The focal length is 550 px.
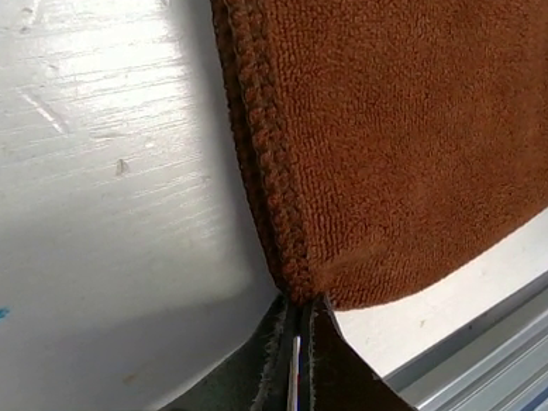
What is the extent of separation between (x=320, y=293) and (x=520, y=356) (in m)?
0.155

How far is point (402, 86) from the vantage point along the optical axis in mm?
134

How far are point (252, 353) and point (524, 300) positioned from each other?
17.1 cm

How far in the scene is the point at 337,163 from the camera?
0.133 metres

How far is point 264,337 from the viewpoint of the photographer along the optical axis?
4.28 inches

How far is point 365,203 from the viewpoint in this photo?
14.0 centimetres

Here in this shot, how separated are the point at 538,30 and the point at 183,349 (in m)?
0.131

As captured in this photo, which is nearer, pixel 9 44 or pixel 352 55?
pixel 9 44

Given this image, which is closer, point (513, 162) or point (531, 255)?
point (513, 162)

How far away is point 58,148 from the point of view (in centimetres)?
10.4

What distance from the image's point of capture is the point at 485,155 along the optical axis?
0.158 m

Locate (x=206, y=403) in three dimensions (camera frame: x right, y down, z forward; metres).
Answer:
(-0.009, 0.028, 0.079)

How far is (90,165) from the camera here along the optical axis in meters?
0.109

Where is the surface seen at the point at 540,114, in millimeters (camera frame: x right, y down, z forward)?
(84, -29, 165)

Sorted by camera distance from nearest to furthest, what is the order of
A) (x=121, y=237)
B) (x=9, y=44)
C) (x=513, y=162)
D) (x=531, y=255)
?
(x=9, y=44)
(x=121, y=237)
(x=513, y=162)
(x=531, y=255)

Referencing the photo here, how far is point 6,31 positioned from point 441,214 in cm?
11.6

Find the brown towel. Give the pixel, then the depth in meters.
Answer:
(440, 78), 0.138 meters

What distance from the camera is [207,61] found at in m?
0.113
